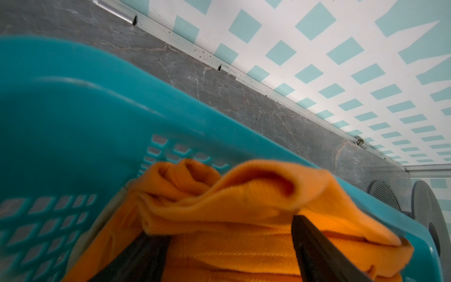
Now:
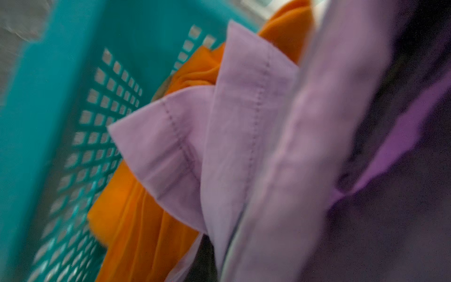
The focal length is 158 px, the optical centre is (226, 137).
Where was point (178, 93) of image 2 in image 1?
moved
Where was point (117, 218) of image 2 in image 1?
out of view
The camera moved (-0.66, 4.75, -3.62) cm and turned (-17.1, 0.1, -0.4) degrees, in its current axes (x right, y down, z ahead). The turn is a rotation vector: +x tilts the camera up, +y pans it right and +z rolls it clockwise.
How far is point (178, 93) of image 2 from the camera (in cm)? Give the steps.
In image 1: it moved, so can't triangulate
Depth ≈ 7.8 cm
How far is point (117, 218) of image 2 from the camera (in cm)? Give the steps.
In image 1: out of view, so can't triangulate
Depth ≈ 10.8 cm
